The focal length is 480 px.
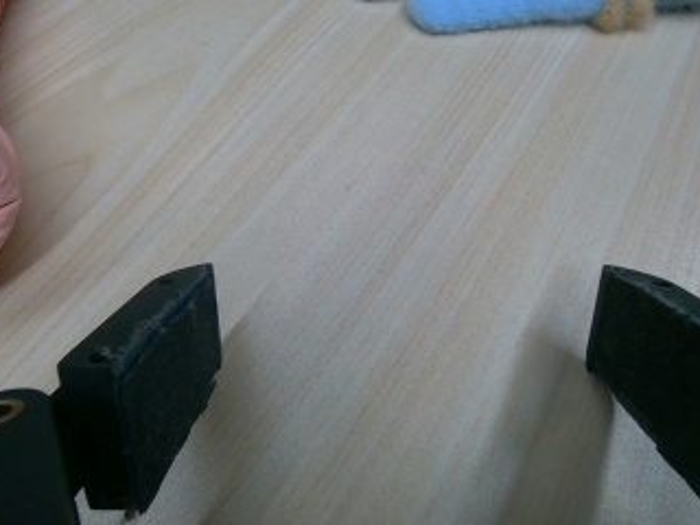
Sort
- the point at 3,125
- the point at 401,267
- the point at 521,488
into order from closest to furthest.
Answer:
1. the point at 521,488
2. the point at 401,267
3. the point at 3,125

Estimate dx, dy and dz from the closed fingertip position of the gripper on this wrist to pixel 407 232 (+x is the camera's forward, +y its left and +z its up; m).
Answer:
(0.005, -0.002, 0.015)

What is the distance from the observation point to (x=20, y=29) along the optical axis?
0.518ft

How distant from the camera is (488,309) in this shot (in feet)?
0.357

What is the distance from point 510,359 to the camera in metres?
0.103

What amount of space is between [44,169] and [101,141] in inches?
0.65

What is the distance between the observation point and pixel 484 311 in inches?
4.27

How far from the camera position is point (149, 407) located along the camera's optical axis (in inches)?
2.58

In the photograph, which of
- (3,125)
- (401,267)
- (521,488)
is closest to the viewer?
(521,488)

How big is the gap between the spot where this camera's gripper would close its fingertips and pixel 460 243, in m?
0.019

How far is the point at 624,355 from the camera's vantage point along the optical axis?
8.1cm

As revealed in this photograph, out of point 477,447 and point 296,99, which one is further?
point 296,99

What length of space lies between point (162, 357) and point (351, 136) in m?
0.085

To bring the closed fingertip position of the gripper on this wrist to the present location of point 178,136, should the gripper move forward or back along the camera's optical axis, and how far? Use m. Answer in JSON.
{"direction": "forward", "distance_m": 0.022}

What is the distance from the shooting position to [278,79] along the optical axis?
0.145m

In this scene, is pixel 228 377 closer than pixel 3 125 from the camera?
Yes

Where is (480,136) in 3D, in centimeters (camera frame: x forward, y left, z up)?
(13.3, -3.7, 3.5)

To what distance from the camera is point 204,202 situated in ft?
0.408

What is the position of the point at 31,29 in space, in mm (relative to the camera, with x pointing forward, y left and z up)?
(158, 104, 77)

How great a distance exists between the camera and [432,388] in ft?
0.331

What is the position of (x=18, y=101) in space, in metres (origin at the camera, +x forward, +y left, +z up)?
(0.142, 0.098, 0.048)

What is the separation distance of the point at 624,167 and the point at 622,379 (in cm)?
7.0

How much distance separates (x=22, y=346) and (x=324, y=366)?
0.222ft

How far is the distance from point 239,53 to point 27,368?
0.349 ft

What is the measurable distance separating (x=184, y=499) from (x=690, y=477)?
8.6cm

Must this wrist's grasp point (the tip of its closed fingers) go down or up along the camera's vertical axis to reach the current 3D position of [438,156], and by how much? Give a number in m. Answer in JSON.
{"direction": "up", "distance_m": 0.037}

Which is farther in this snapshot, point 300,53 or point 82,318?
point 300,53
